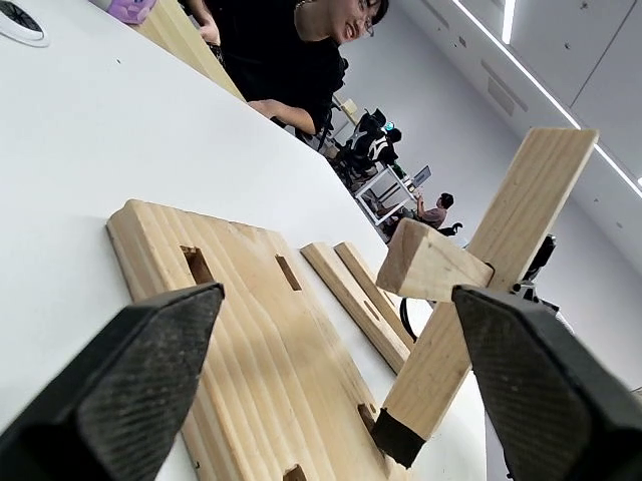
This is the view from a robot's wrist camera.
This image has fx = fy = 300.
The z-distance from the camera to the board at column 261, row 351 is 17.7 centimeters.
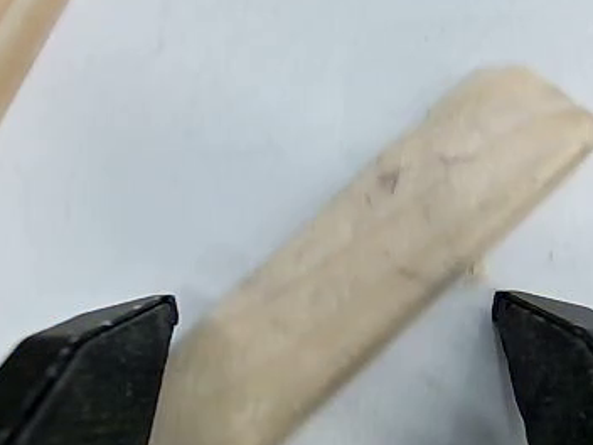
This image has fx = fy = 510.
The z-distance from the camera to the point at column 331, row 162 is 11.7 centimeters.
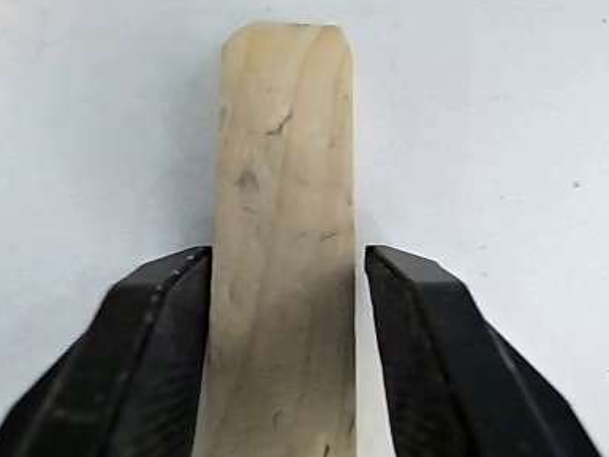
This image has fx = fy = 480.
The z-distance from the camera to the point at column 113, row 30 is 11.0 centimeters.
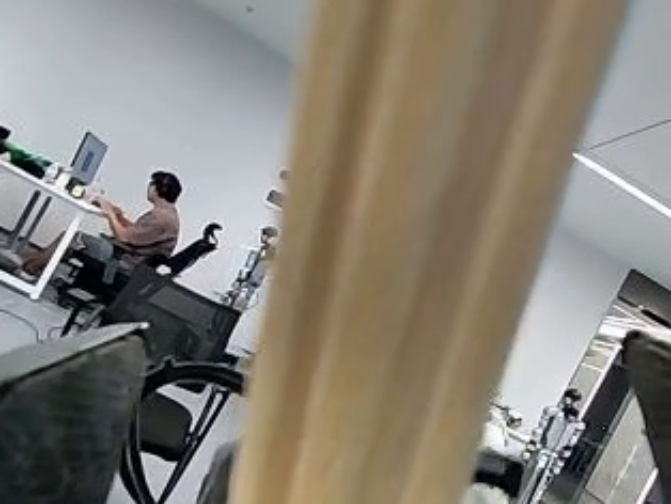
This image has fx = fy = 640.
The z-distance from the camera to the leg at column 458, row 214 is 7.8 centimeters.
